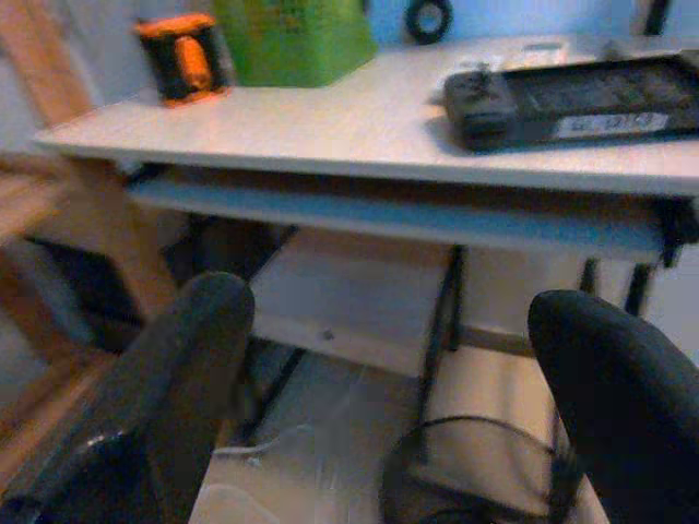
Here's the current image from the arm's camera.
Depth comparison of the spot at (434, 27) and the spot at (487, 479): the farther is the spot at (487, 479).
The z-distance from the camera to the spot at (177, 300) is 0.09m.
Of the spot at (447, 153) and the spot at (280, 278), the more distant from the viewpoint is the spot at (280, 278).
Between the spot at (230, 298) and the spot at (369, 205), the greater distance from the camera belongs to the spot at (369, 205).
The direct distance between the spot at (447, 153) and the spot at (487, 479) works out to 0.70m.
